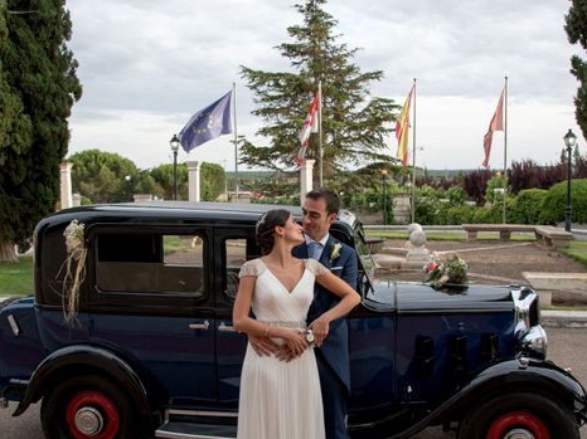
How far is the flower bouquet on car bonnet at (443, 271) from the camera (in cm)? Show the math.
Edge pixels: (423, 270), (468, 270)
Actual span ≈ 34.0 cm
Apparent span = 468 − 423 = 45 px
Focal length ≈ 710 px
Depth = focal length × actual span / apparent span = 710 × 34.0 / 45 = 536.4 cm
